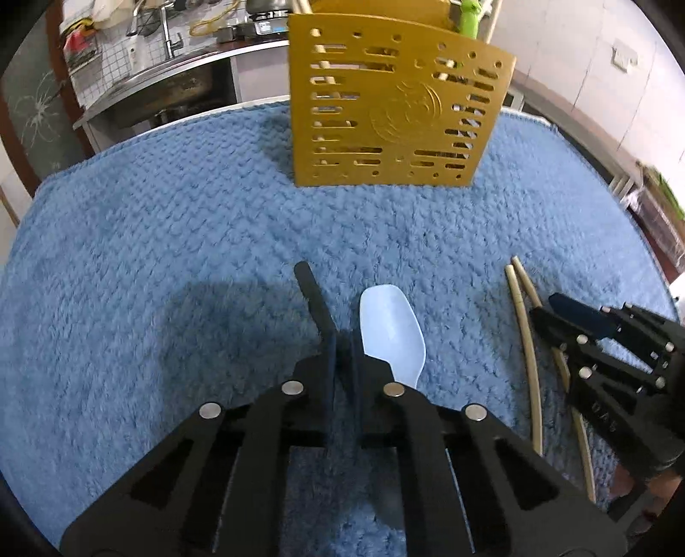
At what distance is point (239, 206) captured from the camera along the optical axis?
0.585 ft

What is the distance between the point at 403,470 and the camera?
0.171 feet

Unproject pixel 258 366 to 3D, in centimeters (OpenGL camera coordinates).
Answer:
(-4.2, -4.7, -12.1)

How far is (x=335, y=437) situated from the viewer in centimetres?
10.6

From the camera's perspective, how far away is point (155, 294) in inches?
5.40

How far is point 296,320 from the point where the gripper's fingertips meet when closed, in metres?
0.027

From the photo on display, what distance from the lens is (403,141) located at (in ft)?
0.547

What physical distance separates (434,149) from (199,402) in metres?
0.221

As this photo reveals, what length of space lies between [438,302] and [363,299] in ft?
0.153

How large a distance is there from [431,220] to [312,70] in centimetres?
12.9

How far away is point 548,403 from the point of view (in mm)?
112

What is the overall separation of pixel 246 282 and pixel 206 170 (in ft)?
0.429

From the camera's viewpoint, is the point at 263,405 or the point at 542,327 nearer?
the point at 263,405

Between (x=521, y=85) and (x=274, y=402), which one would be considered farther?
(x=521, y=85)

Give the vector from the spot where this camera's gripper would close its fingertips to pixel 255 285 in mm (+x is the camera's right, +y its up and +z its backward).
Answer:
(-49, 28, -15)

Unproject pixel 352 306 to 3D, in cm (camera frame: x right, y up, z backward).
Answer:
(0.6, -1.8, -14.2)

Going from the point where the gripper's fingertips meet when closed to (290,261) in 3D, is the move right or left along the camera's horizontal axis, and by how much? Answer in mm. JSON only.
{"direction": "left", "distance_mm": 30}

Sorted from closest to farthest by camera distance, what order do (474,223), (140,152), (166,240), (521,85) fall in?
(166,240)
(474,223)
(140,152)
(521,85)

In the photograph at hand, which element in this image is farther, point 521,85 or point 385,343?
point 521,85

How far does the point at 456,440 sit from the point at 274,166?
0.720ft

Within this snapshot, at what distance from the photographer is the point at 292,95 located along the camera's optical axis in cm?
13.0

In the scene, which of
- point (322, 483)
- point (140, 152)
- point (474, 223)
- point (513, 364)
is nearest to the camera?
point (322, 483)

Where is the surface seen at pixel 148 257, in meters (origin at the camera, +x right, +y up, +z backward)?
(-0.138, 0.011, -0.152)

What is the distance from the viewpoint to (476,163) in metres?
0.186

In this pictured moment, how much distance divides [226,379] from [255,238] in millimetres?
90

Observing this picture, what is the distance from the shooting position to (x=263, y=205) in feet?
0.588

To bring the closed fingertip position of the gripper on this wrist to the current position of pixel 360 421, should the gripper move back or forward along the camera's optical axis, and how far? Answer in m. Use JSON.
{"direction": "back", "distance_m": 0.063}
